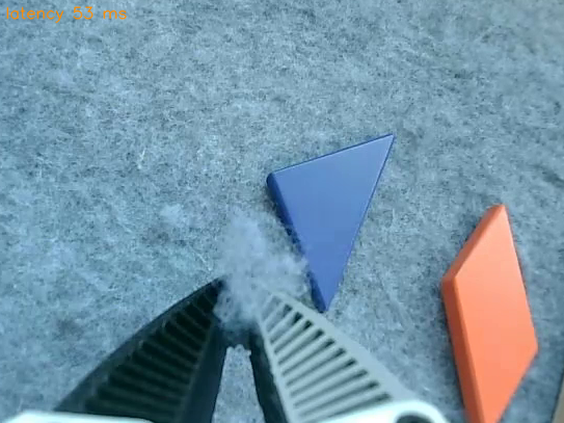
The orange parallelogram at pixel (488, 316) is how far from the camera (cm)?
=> 14.6
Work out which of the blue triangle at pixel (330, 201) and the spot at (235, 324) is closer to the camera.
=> spot at (235, 324)
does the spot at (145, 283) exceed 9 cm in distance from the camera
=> yes
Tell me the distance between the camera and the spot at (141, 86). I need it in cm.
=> 15.4
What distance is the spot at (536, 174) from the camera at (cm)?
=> 17.1
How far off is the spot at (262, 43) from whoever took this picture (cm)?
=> 16.5
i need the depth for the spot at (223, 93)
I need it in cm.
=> 15.8
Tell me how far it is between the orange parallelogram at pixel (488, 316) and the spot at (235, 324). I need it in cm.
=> 8.2
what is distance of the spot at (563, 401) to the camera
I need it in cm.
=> 14.8
